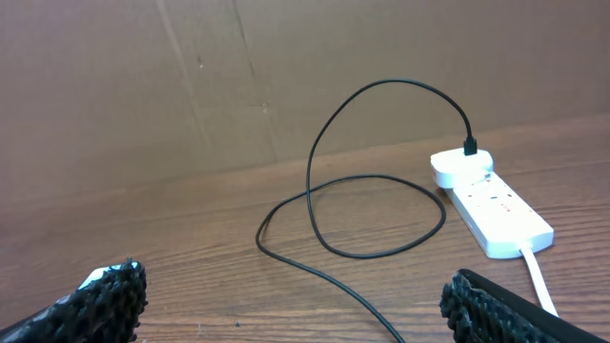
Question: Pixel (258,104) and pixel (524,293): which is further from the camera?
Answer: Pixel (258,104).

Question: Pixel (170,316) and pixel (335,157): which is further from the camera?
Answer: Pixel (335,157).

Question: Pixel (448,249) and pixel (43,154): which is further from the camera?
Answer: Pixel (43,154).

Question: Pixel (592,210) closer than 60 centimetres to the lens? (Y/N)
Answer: Y.

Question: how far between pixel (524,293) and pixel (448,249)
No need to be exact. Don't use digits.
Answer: Eight centimetres.

